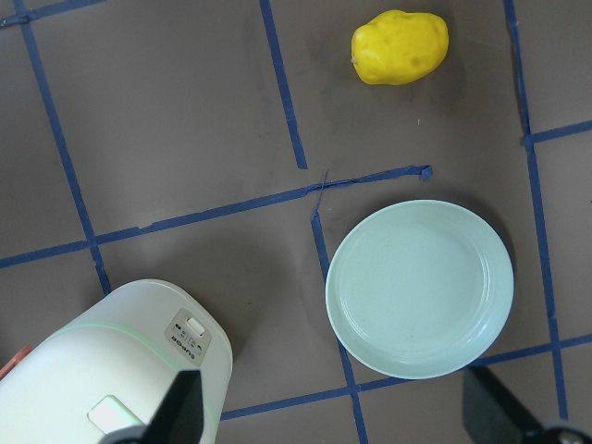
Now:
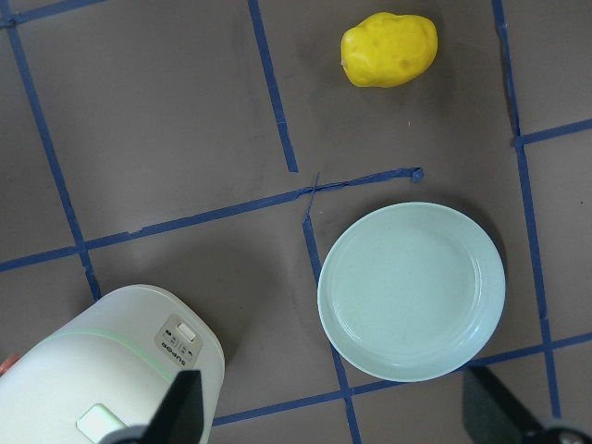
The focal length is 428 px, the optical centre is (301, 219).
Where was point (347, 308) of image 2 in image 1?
[354, 305]
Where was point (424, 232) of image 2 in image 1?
[432, 230]
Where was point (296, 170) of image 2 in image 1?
[305, 167]
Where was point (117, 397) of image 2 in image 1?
[129, 389]
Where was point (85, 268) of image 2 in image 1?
[95, 262]
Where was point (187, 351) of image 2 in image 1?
[196, 346]
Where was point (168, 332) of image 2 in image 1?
[178, 326]
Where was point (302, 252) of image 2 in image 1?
[311, 248]
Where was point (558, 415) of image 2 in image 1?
[565, 416]
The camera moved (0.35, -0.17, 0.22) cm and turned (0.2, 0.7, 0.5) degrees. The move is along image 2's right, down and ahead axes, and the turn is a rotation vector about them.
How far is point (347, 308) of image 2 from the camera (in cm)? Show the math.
Match in image 1: (354, 305)
Lens distortion: small
Without the rotation = (354, 305) rotated by (-0.2, -0.7, -0.5) degrees = (349, 306)
Parallax in x = 349 - 347 = 2 px, too small to triangulate
Estimated depth ~ 46.9 cm
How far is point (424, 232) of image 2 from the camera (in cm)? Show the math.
Match in image 1: (432, 230)
Lens distortion: small
Without the rotation = (432, 230) rotated by (-0.2, -0.7, -0.5) degrees = (426, 230)
Parallax in x = 426 - 424 = 2 px, too small to triangulate
Estimated depth ~ 45.6 cm
